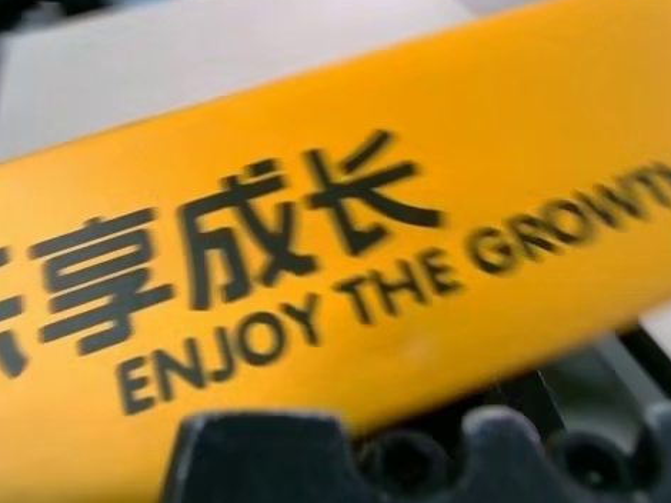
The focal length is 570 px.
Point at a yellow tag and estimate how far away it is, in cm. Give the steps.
Pixel: (361, 239)
Edge pixels: (293, 79), (394, 417)
Size in pixels = sqrt((394 - 293)^2 + (417 - 79)^2) = 353 px
Physical size: about 5.6 cm
Distance from the camera = focal length * physical size / size in pixels = 570 * 5.6 / 353 = 9.0 cm
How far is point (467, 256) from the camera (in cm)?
9.0
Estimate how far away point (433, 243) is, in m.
0.09
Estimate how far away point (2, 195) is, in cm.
8.6
